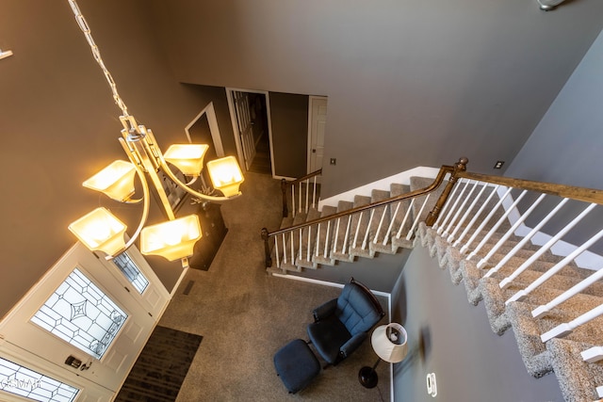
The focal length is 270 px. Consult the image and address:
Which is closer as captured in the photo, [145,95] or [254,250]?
[145,95]

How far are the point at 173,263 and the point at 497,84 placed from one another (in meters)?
4.61

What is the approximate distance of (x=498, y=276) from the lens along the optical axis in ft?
5.94

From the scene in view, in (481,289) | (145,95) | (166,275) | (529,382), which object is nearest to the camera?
(529,382)

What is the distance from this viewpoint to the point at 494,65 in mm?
2799

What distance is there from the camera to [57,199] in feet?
7.13

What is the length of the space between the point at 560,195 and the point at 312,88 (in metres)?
2.63

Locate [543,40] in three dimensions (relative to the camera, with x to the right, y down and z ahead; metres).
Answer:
(2.33, -1.54, 2.58)

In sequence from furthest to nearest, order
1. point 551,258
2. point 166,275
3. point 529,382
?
point 166,275 → point 551,258 → point 529,382

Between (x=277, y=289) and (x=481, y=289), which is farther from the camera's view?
(x=277, y=289)

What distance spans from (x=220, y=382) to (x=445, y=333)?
2531 millimetres

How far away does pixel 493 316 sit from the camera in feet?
5.17

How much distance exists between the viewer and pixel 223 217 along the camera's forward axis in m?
5.02

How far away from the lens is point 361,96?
3.25m

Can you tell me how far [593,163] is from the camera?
2.41 m

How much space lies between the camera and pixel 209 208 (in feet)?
13.3

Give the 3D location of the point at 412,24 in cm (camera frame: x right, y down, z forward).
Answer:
(112, -179, 272)

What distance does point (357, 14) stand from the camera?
9.01 ft

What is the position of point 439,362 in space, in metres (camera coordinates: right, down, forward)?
(1.15, 1.35, 2.24)

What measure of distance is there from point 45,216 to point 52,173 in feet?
1.10

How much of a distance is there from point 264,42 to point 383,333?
338cm

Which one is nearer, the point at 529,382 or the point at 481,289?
the point at 529,382

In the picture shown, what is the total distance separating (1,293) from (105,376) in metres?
1.60
